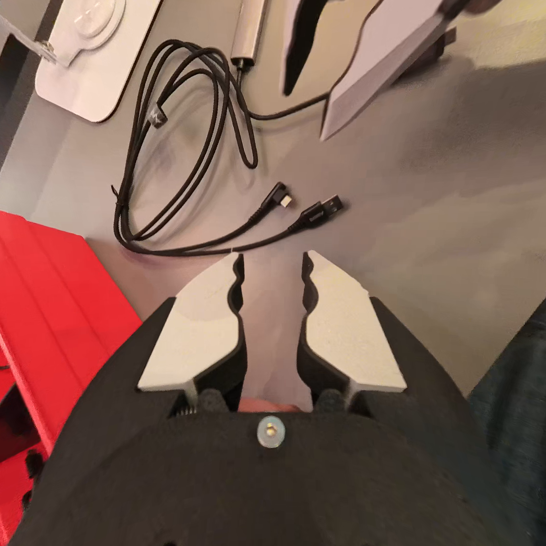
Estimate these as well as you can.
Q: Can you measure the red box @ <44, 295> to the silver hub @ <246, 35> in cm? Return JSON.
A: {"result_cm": 26.4}
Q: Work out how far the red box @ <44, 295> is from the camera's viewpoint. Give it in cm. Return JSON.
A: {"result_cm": 16.4}
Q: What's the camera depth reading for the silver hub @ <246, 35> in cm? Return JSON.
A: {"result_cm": 19.8}
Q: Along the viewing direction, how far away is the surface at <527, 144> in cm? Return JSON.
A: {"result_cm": 13.9}
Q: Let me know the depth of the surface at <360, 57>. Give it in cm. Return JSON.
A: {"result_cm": 9.5}
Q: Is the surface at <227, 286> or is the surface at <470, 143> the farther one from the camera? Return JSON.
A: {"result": "surface at <470, 143>"}
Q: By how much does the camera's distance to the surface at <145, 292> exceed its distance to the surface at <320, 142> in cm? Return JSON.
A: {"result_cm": 4.7}
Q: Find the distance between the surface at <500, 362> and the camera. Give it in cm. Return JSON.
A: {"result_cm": 17.0}
